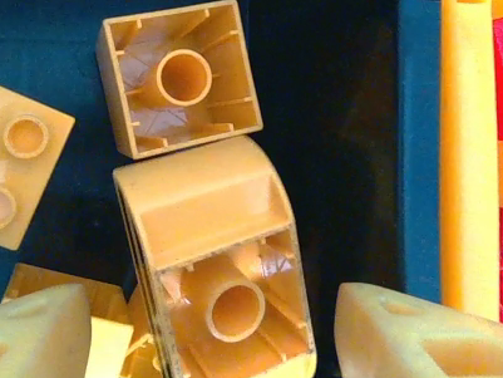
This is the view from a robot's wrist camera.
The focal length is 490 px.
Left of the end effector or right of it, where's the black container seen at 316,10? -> From what I can see, right.
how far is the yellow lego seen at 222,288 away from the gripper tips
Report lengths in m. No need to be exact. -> approx 0.01 meters
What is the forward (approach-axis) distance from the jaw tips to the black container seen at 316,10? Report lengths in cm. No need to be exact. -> Approximately 5 centimeters.
